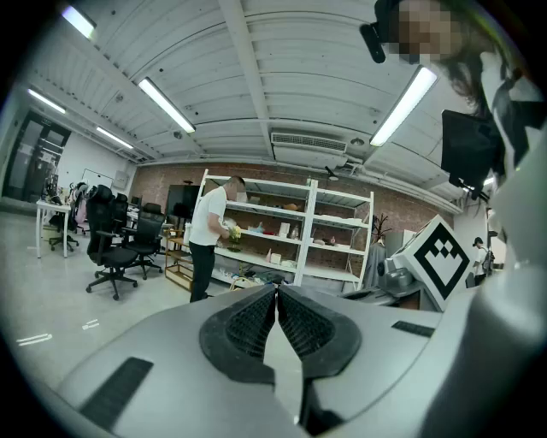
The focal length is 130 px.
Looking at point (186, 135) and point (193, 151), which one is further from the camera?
point (193, 151)

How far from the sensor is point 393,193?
7.607ft

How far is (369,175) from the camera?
7.128 feet

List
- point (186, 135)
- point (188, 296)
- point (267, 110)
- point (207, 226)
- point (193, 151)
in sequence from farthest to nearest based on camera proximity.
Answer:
point (193, 151) → point (186, 135) → point (267, 110) → point (188, 296) → point (207, 226)

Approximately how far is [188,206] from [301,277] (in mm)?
2528

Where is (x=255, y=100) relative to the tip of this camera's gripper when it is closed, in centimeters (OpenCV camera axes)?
(-26.8, -162.4, 120.9)

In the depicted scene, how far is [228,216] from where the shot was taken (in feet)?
8.900

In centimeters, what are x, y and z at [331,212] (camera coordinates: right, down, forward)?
(111.0, -16.2, 244.0)

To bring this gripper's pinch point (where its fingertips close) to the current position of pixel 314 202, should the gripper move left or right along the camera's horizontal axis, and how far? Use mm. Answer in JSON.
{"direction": "right", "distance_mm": 574}

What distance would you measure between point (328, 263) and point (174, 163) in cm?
492.8

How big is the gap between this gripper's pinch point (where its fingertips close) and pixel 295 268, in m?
1.896

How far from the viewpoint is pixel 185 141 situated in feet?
7.940

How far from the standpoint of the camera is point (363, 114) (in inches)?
51.49

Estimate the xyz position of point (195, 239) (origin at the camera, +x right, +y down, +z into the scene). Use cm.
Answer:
(-76.0, 17.5, 111.6)

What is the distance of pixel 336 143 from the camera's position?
181.3 cm

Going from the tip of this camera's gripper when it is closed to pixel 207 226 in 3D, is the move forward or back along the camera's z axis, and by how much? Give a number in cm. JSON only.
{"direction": "forward", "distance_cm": 101.6}

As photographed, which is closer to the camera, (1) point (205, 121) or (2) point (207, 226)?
(2) point (207, 226)

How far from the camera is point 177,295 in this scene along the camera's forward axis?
132.2 centimetres

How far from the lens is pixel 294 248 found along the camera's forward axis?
8.059 feet

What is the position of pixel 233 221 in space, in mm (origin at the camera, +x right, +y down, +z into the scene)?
(-808, 24, 2464)

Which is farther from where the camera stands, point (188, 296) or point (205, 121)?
point (205, 121)

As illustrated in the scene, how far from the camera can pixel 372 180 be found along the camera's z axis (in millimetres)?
2192

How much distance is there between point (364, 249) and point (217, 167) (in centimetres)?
381.3

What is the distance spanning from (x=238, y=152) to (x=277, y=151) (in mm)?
1342

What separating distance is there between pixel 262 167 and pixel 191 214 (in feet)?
5.959

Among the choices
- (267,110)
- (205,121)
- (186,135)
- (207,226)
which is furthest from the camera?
(186,135)

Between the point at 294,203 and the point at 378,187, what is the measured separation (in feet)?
6.421
